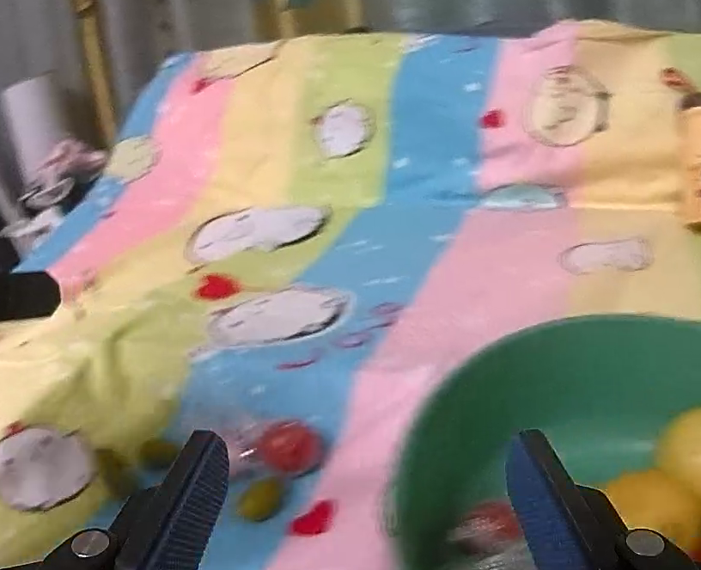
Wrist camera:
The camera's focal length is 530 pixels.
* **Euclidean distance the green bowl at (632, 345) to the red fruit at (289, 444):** 7.4 in
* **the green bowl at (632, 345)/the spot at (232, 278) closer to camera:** the green bowl at (632, 345)
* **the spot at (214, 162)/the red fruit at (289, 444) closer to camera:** the red fruit at (289, 444)
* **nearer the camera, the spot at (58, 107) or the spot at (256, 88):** the spot at (256, 88)
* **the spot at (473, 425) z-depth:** 9.0 in
